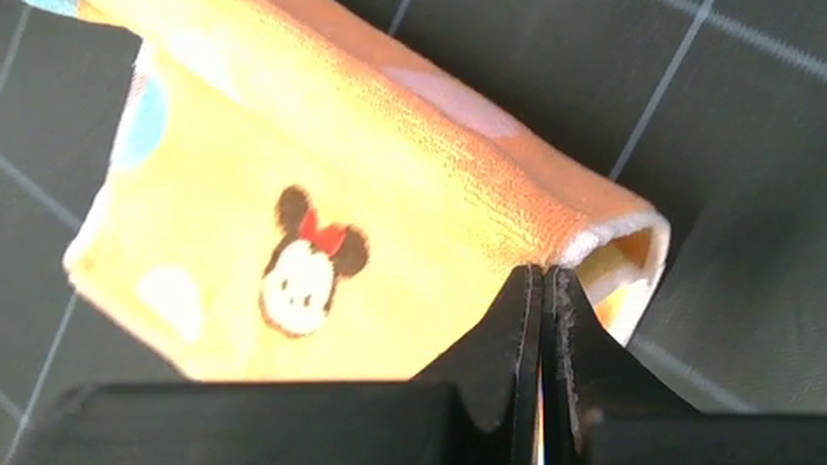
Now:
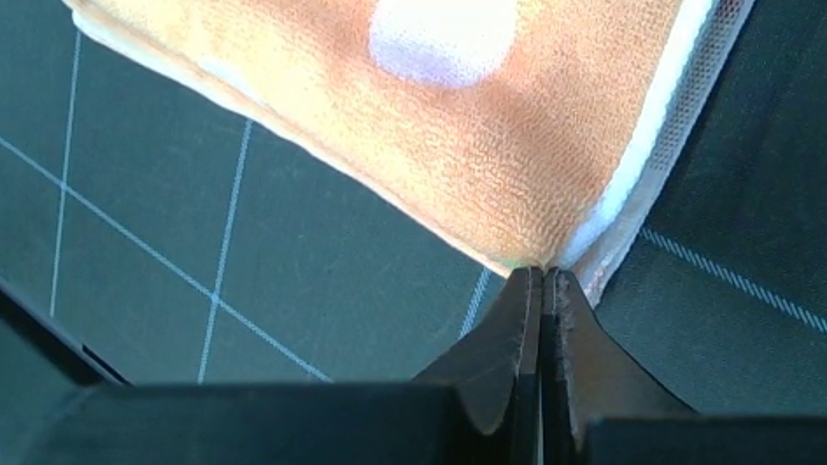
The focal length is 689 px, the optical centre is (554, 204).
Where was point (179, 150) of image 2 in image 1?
hidden
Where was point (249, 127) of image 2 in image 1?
hidden
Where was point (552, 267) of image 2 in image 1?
on the gripper
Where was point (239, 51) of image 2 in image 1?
hidden
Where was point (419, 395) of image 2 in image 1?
on the gripper
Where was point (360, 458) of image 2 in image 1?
on the gripper
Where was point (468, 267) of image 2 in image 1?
out of view
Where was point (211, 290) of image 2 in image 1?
out of view
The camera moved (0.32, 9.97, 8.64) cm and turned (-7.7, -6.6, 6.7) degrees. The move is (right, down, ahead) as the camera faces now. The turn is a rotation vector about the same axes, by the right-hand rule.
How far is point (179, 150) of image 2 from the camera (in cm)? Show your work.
Match in image 1: hidden, so can't triangulate
Depth by eye ≈ 26.7 cm
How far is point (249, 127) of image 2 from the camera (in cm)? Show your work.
Match in image 1: hidden, so can't triangulate
Depth by eye ≈ 24.8 cm
